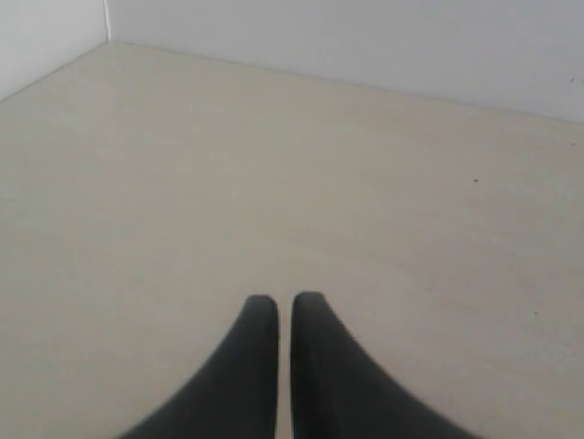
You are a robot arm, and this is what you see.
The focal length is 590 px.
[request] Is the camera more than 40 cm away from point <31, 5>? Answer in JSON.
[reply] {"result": true}
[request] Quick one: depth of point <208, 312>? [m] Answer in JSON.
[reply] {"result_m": 0.368}
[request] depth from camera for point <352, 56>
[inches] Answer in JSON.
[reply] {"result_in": 26.2}
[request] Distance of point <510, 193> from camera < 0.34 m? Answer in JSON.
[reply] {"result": false}
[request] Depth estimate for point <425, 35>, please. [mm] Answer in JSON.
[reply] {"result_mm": 628}
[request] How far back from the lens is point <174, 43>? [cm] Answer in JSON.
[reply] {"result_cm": 72.6}
